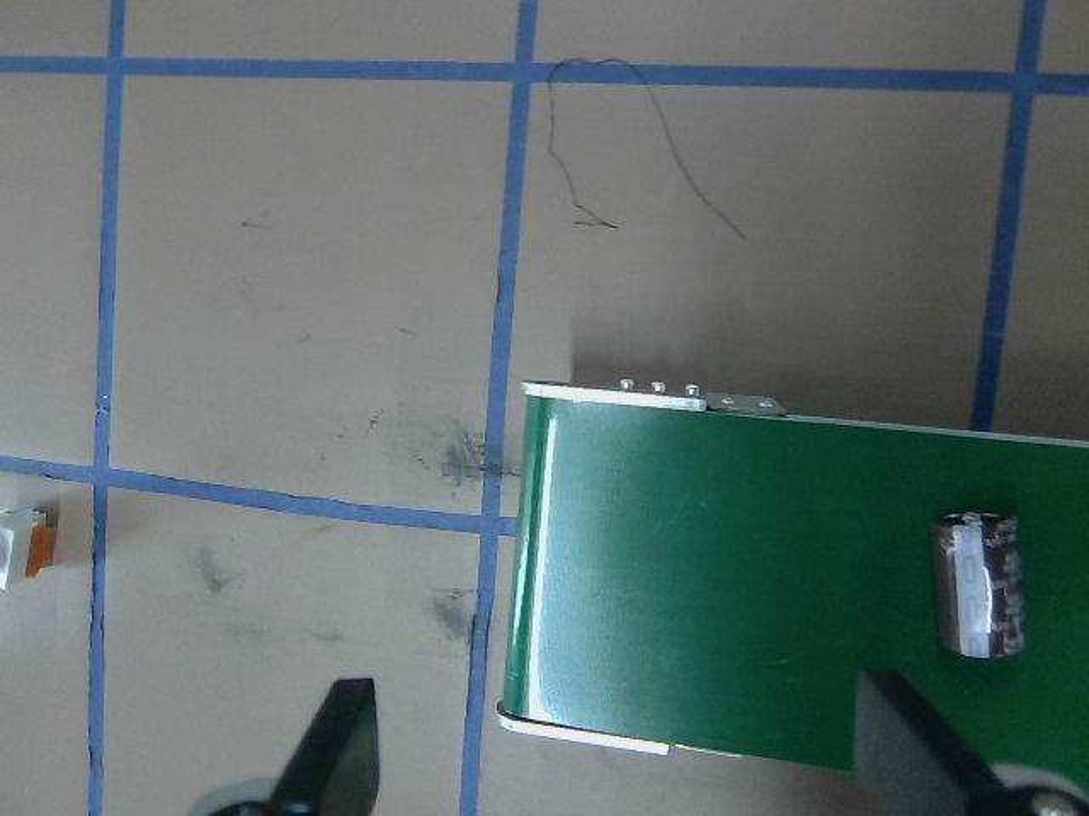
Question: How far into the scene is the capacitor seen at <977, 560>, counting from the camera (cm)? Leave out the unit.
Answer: 31.6

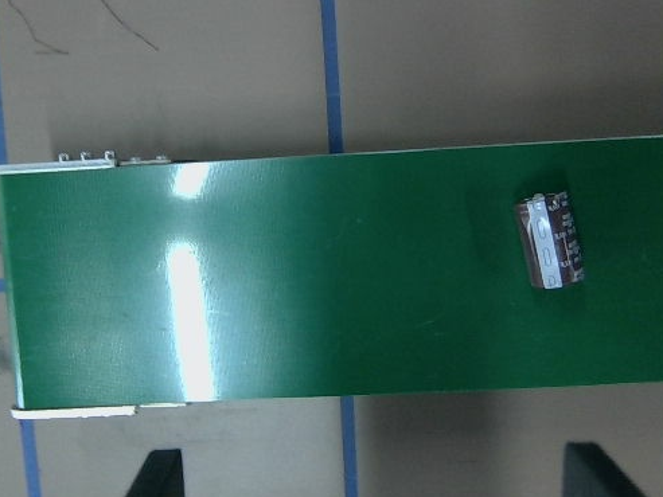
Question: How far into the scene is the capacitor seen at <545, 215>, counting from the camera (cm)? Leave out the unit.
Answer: 36.0

